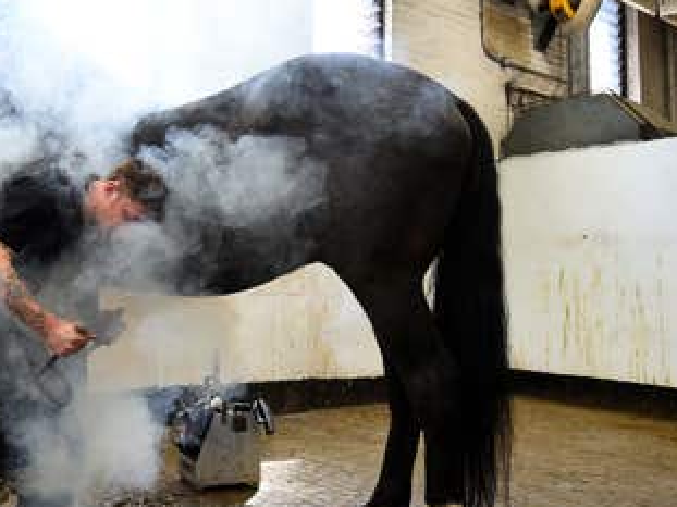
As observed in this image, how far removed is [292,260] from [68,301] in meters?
0.63

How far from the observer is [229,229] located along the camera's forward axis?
186 cm

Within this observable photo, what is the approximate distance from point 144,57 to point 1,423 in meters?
2.35

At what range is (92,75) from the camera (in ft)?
5.84

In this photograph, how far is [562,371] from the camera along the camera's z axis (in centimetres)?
543

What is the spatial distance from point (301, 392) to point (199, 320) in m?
0.90

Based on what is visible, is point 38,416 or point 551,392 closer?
point 38,416

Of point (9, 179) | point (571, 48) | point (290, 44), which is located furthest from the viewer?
point (571, 48)

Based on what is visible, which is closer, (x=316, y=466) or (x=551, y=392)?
(x=316, y=466)

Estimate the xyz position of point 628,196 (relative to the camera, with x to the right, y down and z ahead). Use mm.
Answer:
(1914, -410, 5166)

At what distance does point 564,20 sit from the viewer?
6.09 meters

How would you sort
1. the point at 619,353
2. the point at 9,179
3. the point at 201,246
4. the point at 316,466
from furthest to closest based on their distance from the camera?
the point at 619,353
the point at 316,466
the point at 201,246
the point at 9,179

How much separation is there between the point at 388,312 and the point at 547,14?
17.1ft

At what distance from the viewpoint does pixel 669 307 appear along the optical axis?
16.3 ft

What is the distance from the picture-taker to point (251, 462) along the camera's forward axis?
2586mm

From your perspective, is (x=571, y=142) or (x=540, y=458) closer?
(x=540, y=458)

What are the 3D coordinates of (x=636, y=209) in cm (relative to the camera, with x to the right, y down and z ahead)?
(195, -32, 513)

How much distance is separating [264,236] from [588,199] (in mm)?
3980

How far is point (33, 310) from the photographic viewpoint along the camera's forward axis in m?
1.39

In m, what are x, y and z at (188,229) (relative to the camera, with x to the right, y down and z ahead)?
(-0.41, -0.07, 1.83)

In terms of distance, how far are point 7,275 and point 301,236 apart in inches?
31.5

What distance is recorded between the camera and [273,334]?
13.8 ft

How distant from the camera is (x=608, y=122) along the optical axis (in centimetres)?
544
